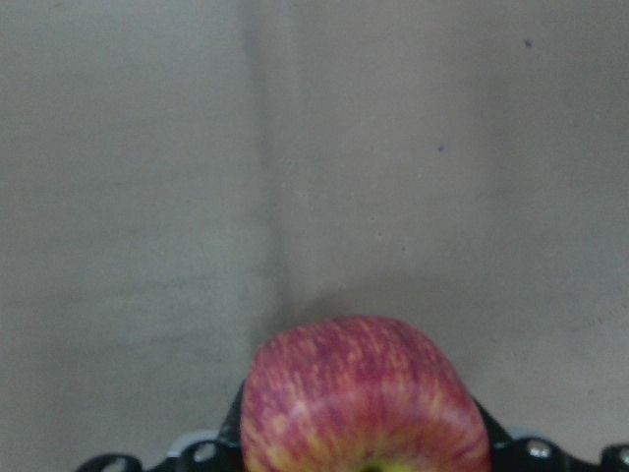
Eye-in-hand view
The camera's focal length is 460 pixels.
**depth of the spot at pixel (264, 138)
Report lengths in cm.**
18.4

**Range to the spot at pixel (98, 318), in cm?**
18.6

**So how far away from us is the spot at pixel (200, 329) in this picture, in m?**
0.185

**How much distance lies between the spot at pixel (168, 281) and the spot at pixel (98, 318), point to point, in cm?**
3.2

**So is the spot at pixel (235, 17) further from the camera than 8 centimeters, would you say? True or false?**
true

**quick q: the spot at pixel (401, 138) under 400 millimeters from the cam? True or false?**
true

